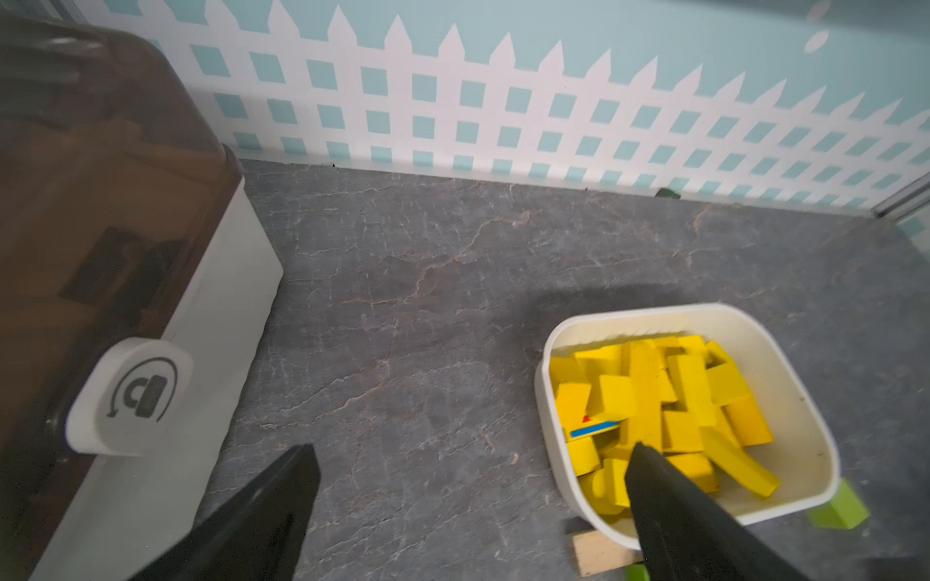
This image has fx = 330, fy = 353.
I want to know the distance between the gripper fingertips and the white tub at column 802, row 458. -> 364 mm in a straight line.
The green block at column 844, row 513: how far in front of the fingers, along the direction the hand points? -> 105 mm more.
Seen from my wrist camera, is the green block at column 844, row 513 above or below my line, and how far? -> Target offset 211 mm down.
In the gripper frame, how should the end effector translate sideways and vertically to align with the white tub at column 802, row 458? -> Shift 295 mm right and 172 mm down.
